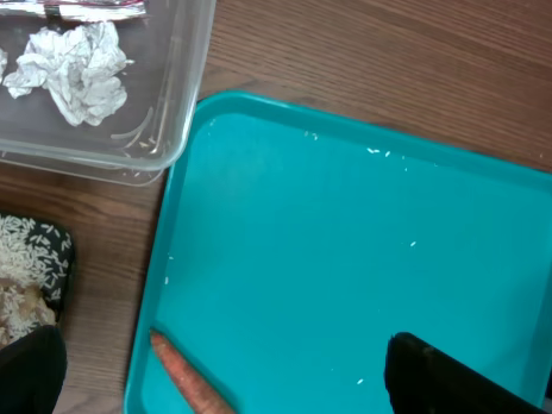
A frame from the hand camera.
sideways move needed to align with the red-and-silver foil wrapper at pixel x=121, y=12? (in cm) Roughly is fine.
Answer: 7 cm to the left
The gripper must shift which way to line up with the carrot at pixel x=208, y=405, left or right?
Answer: left
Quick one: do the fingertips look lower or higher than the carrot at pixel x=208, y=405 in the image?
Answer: higher
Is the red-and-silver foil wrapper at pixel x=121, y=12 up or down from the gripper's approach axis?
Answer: up
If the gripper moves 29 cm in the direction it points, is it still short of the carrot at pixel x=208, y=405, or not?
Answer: no
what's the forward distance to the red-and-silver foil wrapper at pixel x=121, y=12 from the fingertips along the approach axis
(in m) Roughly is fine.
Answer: 0.22 m
